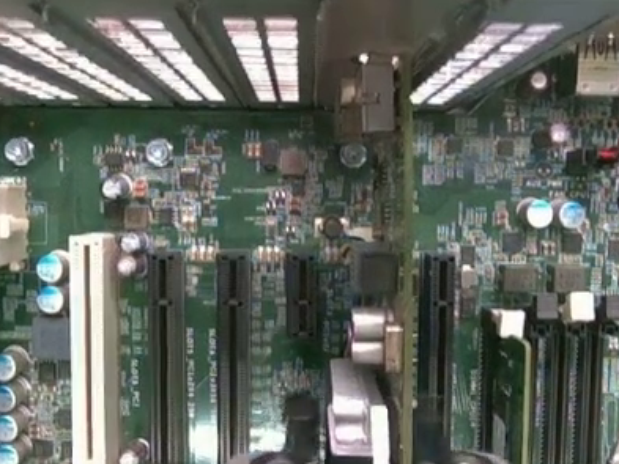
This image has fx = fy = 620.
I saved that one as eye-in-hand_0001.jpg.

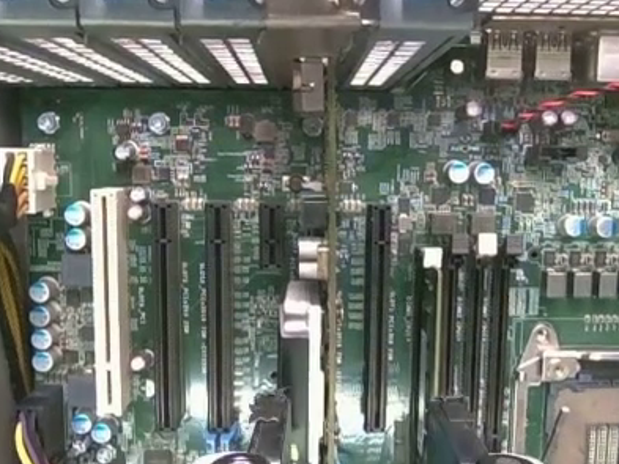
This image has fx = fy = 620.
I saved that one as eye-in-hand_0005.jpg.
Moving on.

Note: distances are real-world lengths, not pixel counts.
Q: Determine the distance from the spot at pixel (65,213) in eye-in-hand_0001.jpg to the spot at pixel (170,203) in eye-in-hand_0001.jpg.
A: 32mm
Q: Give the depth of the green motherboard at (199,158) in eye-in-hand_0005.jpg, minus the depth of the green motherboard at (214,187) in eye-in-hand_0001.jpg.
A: 50mm
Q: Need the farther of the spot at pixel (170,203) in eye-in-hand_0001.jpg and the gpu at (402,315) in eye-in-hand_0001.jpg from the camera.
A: the spot at pixel (170,203) in eye-in-hand_0001.jpg
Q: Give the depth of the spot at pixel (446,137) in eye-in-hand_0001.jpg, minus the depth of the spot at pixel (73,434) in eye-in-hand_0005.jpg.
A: -57mm
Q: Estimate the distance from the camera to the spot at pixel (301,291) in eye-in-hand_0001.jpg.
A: 184mm
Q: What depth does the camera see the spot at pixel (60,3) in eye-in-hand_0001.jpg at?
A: 87mm
